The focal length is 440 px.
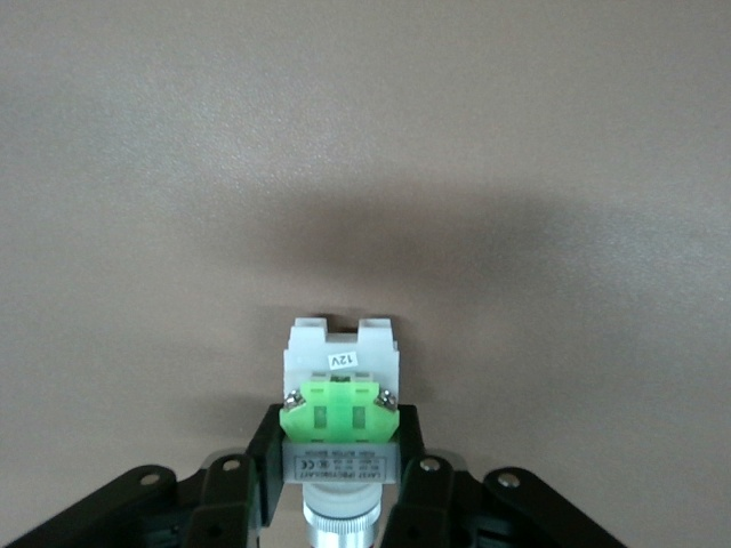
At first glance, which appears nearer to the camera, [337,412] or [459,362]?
[337,412]

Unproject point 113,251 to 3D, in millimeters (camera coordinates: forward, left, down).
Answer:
(156, 91, -10)

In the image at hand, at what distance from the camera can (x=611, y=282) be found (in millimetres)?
159

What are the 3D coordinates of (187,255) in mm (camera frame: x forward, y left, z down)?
(157, 64, -8)

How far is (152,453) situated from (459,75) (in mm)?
178

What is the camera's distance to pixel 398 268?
0.158 metres

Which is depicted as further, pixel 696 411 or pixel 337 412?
pixel 696 411

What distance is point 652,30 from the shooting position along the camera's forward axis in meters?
0.145

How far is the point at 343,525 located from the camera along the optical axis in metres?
0.143

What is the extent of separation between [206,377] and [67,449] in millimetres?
63

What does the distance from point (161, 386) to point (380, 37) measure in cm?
14.6

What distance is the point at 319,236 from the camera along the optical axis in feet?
0.511

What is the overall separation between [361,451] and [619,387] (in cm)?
10.2

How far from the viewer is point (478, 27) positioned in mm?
144

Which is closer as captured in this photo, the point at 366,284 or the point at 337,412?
the point at 337,412

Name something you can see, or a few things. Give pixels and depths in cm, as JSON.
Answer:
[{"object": "red button", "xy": [340, 428], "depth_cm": 13.7}]

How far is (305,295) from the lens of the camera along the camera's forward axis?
15.9 centimetres

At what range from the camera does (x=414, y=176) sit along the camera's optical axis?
0.500 ft
